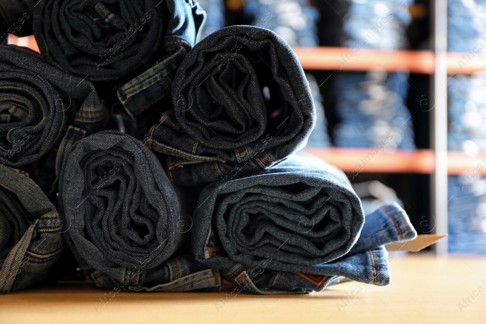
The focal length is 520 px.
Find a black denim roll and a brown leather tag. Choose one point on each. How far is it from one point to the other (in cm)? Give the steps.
Black denim roll: pixel (234, 107), depth ≈ 40.4 cm
Brown leather tag: pixel (313, 277), depth ≈ 40.8 cm
Difference in the image plane ≈ 14.8 cm
Depth difference = 40.8 − 40.4 = 0.4 cm
Straight-line distance = √(difference in the image plane² + depth difference²) = √(14.8² + 0.4²) = 14.8 cm
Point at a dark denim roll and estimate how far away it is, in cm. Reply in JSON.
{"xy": [278, 217], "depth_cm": 40.3}
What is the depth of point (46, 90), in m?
0.41
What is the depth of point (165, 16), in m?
0.42
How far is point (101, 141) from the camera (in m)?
0.39
